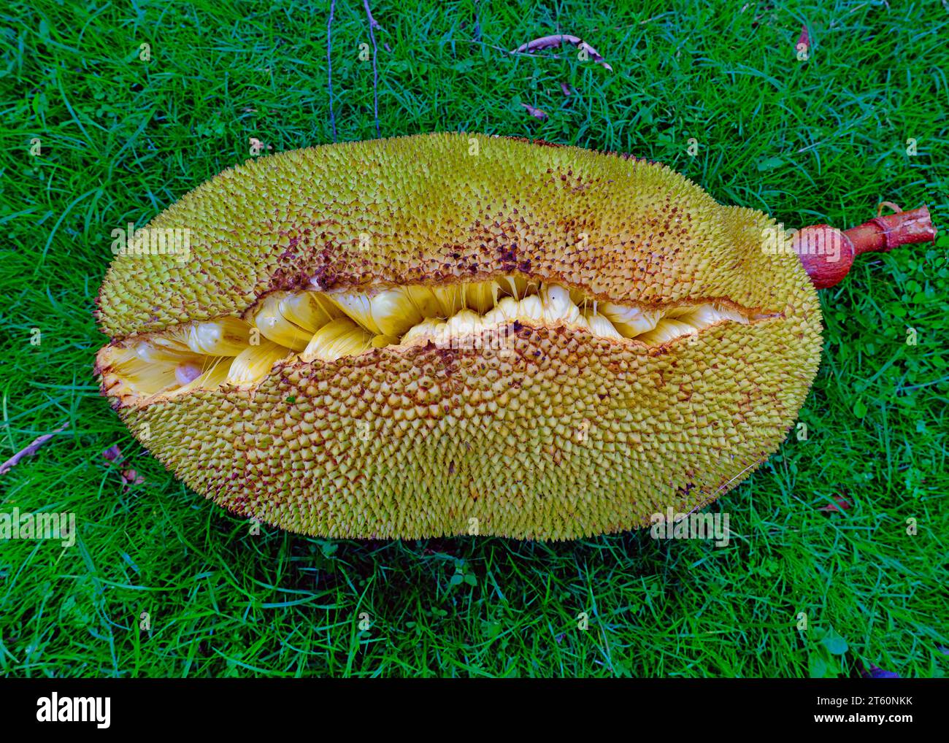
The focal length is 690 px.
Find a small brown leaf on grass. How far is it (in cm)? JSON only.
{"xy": [557, 44], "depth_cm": 54.6}
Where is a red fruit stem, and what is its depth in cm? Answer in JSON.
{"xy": [858, 240], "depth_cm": 46.6}
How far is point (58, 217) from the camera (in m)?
0.54
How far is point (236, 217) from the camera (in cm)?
39.2
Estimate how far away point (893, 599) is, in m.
0.52
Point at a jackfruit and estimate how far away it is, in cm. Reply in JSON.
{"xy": [460, 339], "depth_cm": 36.7}
